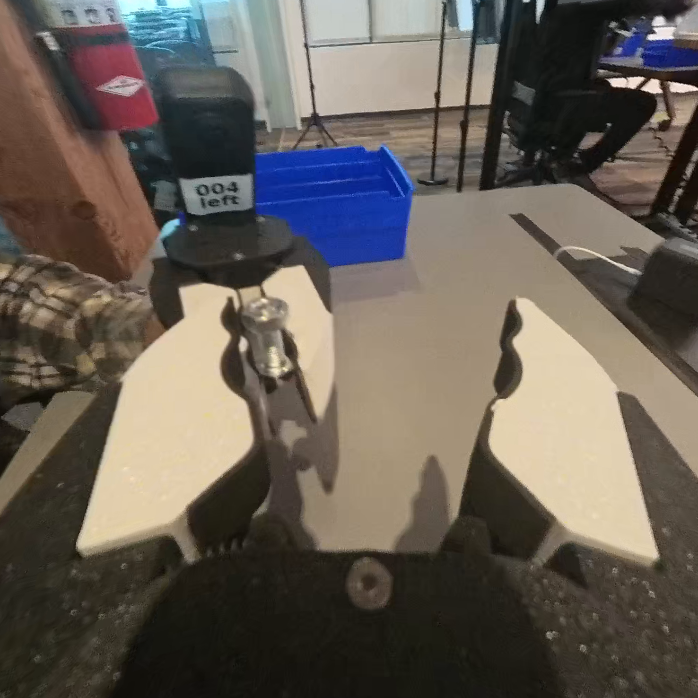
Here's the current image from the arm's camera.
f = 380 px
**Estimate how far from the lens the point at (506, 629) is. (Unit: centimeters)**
4.7

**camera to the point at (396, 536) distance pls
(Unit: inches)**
10.4

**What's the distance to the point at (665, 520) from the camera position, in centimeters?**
6.0

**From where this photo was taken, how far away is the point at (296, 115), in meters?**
4.223

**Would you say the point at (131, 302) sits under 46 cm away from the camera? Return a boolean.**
true

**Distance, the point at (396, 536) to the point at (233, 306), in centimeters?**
21.0

